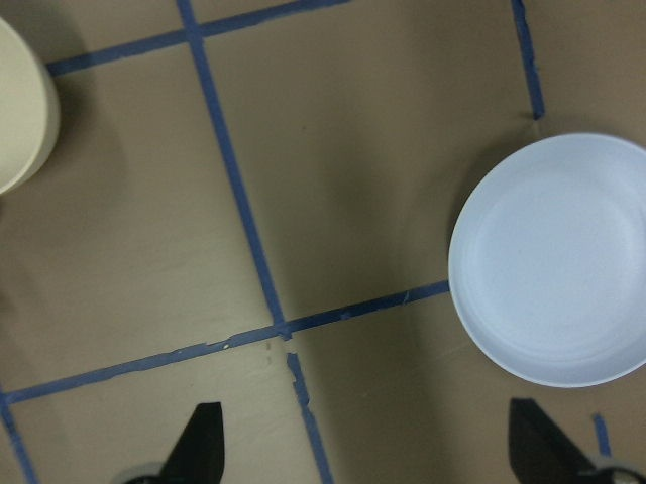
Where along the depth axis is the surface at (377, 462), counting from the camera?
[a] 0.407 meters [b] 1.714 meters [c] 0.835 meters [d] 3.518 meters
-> [a] 0.407 meters
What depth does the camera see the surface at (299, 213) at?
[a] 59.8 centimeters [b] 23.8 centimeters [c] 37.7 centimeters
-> [c] 37.7 centimeters
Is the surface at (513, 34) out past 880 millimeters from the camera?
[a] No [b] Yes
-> [a] No
